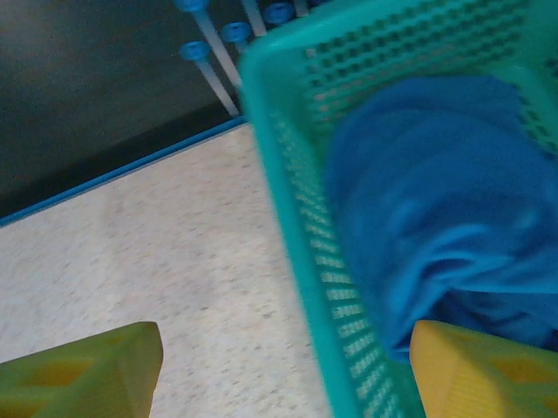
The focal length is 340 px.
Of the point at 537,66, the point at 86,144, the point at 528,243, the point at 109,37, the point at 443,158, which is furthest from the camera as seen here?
the point at 86,144

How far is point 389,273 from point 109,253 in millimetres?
277

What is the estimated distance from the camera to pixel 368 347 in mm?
210

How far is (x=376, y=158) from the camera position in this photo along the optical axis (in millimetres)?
222

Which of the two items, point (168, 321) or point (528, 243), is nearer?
point (528, 243)

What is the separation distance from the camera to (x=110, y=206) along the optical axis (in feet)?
1.165

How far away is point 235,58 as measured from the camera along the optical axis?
0.292 meters

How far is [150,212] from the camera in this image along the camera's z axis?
0.342m

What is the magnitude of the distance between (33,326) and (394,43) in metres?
0.416

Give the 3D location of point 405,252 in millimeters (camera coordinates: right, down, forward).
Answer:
(66, 21, 178)

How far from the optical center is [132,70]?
0.895 ft

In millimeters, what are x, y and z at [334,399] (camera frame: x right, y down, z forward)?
(26, 91, 164)

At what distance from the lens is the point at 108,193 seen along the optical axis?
0.360 metres

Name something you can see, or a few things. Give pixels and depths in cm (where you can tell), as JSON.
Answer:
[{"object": "teal mesh basket", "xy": [296, 226]}, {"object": "inside-out t-shirt", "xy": [436, 200], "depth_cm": 18.6}]

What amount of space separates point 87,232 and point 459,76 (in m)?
0.384

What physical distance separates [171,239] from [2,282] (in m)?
0.202

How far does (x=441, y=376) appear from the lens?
0.076m

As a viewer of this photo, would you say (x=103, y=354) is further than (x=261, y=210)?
No
